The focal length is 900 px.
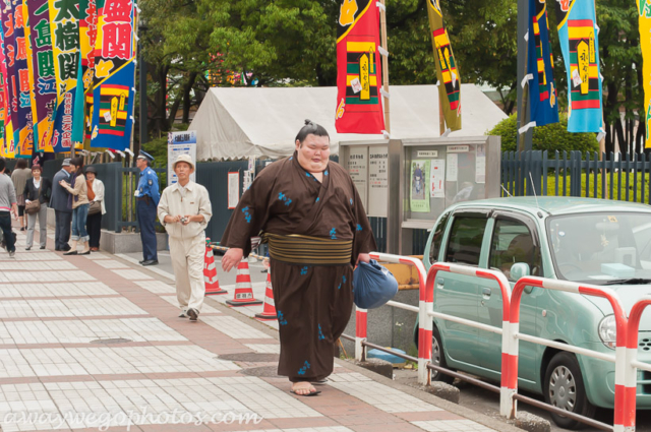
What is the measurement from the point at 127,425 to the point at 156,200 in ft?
37.8

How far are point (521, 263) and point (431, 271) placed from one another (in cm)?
67

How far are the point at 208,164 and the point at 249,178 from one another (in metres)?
3.05

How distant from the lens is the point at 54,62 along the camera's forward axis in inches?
895

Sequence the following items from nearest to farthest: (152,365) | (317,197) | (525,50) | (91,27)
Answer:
1. (317,197)
2. (152,365)
3. (525,50)
4. (91,27)

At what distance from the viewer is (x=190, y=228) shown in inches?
403

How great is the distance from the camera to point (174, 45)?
2941 centimetres

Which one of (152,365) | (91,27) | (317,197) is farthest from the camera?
(91,27)

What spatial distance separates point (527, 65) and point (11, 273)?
356 inches

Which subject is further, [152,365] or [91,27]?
[91,27]

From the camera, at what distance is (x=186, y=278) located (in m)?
10.4

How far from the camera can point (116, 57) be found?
62.6ft

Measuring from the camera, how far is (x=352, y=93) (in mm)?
12398

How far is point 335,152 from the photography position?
2034 cm

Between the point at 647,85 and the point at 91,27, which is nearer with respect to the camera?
the point at 647,85

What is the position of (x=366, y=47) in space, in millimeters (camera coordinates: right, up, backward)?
(565, 2316, -12414)

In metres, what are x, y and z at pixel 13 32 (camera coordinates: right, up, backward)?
(-10.11, 5.97, -29.36)

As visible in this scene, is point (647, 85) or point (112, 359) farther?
point (647, 85)

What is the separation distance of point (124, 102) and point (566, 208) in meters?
13.6

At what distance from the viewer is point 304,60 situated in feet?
92.6

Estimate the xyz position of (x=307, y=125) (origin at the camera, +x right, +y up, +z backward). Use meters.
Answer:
(-0.13, 0.64, -6.44)

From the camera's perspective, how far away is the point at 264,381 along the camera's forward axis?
6.91 m

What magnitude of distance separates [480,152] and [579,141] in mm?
5697
